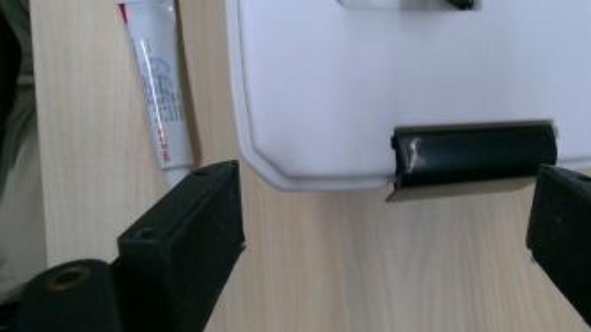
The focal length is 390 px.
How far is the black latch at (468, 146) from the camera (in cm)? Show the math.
Actual size ≈ 2.2 cm
Edges: (466, 125), (473, 181)
Size in the image = √((473 - 466)² + (181 - 125)²) = 56 px
Distance = focal length · actual size / size in the image = 390 · 2.2 / 56 = 15.3 cm
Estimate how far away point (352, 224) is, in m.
0.289
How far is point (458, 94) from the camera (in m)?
0.148
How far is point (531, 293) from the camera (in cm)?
32.3
